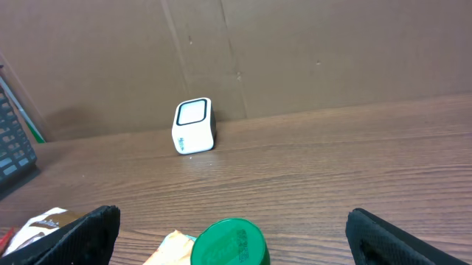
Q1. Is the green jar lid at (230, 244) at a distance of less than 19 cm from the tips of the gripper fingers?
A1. yes

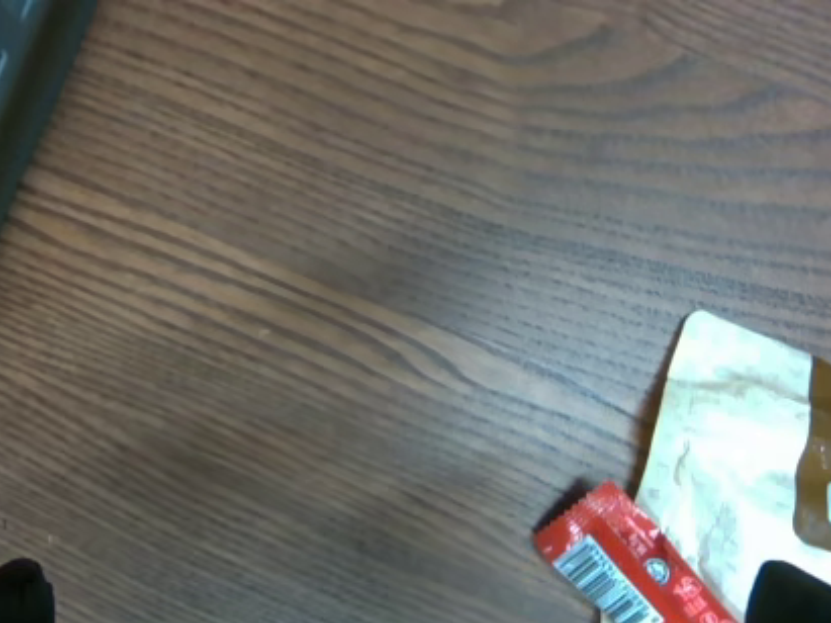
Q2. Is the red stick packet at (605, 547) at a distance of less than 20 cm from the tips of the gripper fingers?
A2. yes

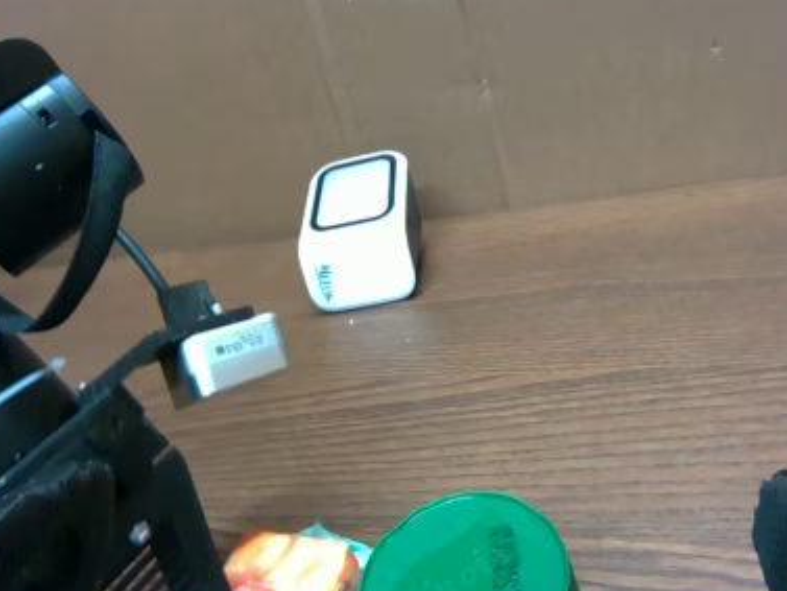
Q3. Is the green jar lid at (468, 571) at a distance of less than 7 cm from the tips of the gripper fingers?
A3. no

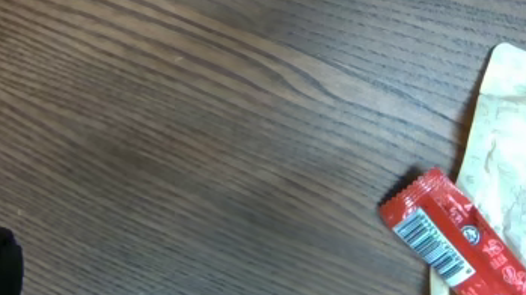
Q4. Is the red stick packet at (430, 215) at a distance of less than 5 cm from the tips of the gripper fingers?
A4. no

